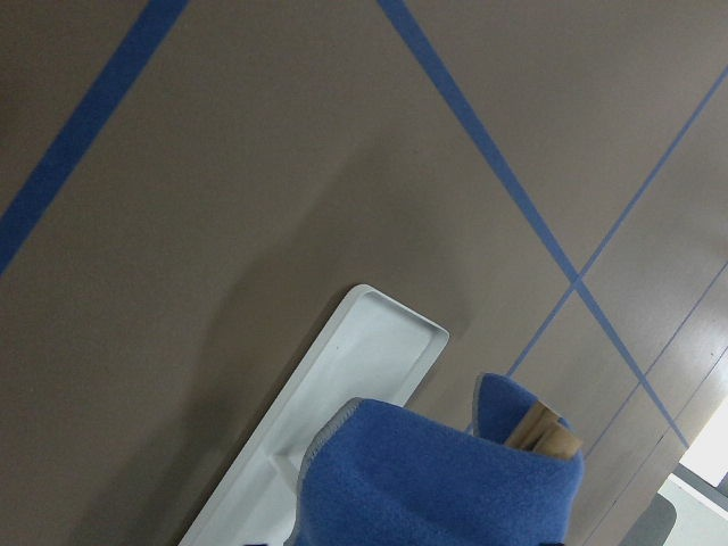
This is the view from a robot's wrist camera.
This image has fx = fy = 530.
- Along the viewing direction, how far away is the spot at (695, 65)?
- 0.43 meters.
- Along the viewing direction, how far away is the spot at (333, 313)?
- 0.30 meters.
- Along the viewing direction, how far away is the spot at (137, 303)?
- 0.22 meters.
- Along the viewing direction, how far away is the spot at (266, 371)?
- 0.29 meters.
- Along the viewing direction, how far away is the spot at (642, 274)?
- 0.57 meters.
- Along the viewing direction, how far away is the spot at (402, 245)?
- 0.31 meters.
